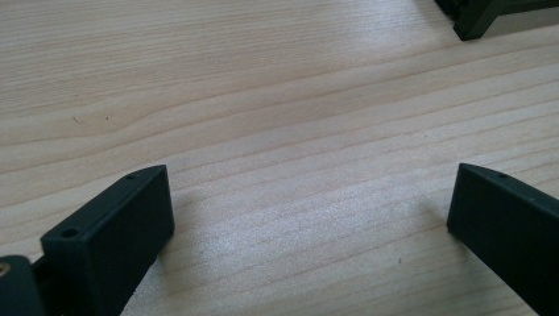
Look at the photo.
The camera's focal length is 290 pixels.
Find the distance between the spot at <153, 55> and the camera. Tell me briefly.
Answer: Seen from the camera, the spot at <153, 55> lies at a depth of 10.3 centimetres.
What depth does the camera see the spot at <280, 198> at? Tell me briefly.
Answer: Relative to the camera, the spot at <280, 198> sits at a depth of 7.9 centimetres.
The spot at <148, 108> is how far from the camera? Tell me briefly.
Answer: The spot at <148, 108> is at a depth of 9.2 centimetres.
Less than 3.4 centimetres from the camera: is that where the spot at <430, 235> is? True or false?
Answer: False.
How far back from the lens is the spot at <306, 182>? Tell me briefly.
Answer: In this image, the depth of the spot at <306, 182> is roughly 8.1 centimetres.
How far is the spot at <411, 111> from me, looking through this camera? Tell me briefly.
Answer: The distance from the camera to the spot at <411, 111> is 9.2 centimetres.
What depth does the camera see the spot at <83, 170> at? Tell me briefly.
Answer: Looking through the camera, the spot at <83, 170> is about 8.3 centimetres away.
